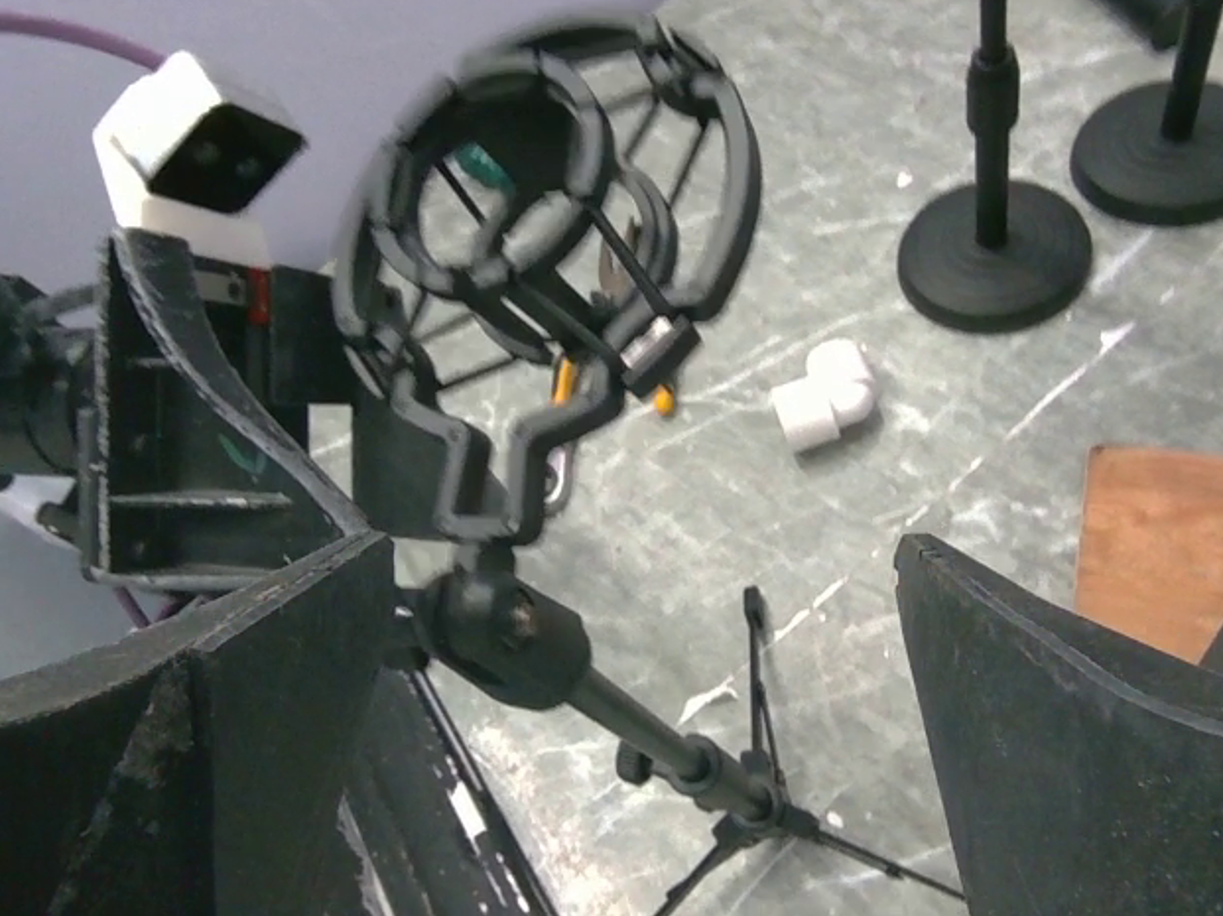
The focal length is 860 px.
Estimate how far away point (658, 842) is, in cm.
41.3
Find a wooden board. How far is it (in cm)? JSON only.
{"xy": [1188, 511], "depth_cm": 39.9}
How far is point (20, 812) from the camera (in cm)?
6.6
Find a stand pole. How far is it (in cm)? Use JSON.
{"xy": [1176, 150], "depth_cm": 49.2}
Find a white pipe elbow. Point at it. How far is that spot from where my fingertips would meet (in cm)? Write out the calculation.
Where the fingertips would meet: at (640, 551), depth ≈ 14.9 cm
White pipe elbow: at (822, 402), depth ≈ 46.7 cm
Ahead = object depth − fingertip depth = 46.7 − 14.9 = 31.8 cm
Right of the fingertips ≈ 8.7 cm
Down from the fingertips ≈ -4.1 cm
Distance = √(ahead² + right² + down²) = √(31.8² + 8.7² + (-4.1)²) = 33.2 cm
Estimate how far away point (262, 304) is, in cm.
29.3
